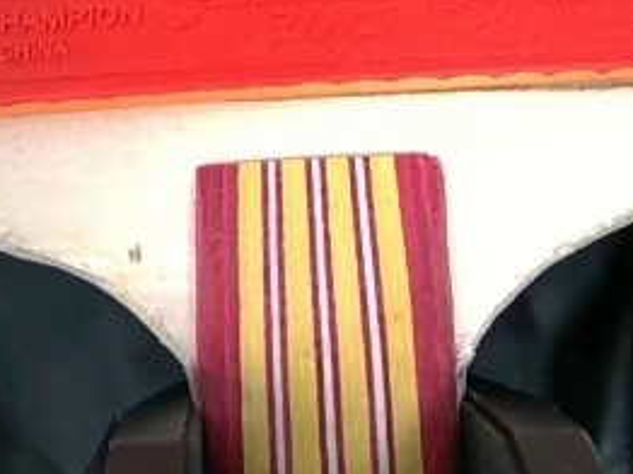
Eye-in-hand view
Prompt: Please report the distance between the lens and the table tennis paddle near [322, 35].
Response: 101 mm

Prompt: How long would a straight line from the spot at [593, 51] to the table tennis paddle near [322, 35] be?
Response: 28 mm

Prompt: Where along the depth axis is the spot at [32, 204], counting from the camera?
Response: 97 mm

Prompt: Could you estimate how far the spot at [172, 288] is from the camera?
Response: 92 mm

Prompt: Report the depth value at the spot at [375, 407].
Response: 85 mm

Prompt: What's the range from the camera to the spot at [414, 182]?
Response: 95 mm

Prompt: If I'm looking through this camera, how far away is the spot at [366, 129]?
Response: 99 mm

